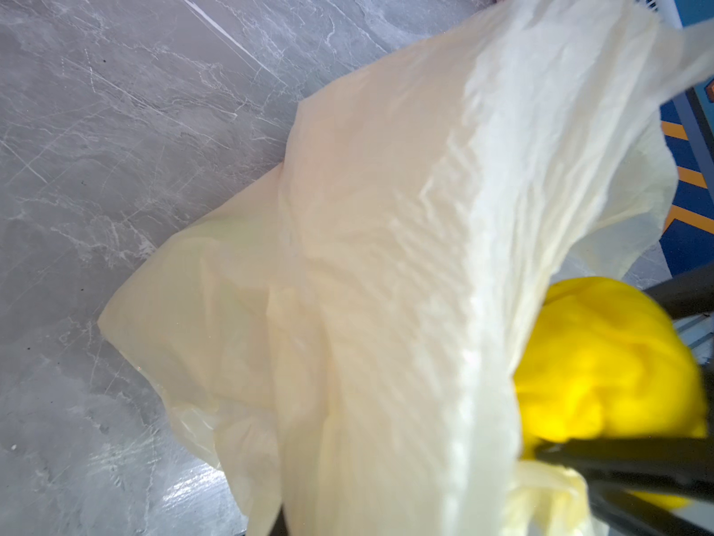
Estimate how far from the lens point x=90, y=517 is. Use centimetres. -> 20.0 cm
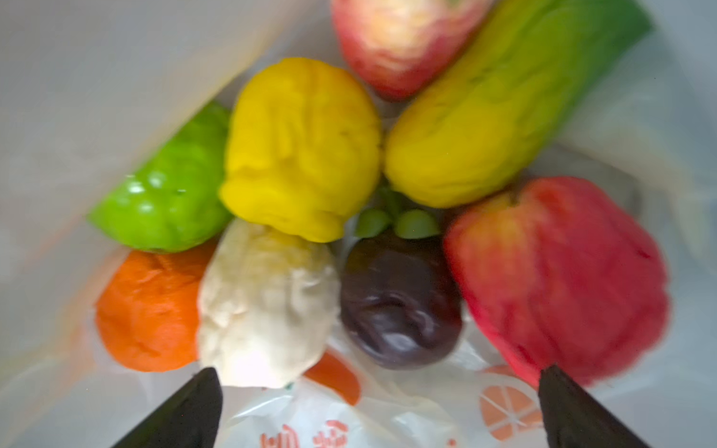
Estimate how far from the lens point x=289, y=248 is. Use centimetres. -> 14.6 cm
